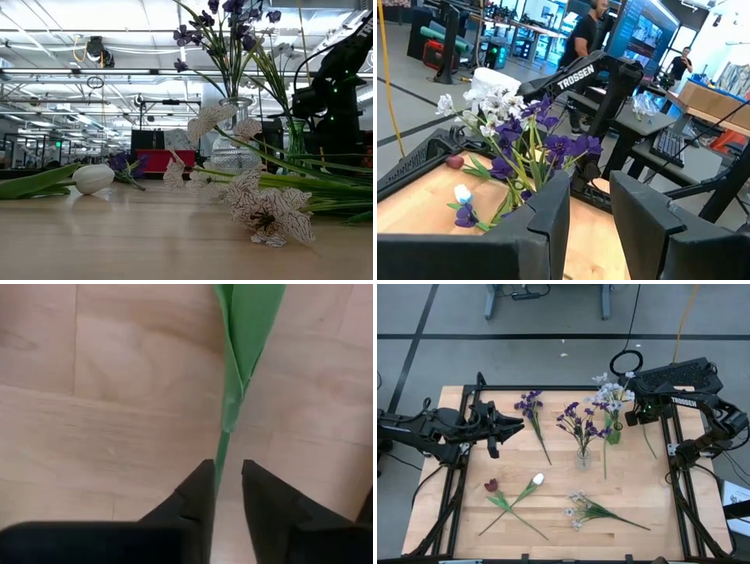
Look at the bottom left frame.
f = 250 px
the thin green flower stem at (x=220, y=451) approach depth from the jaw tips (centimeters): 1.0
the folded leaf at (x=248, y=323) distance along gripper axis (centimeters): 0.6
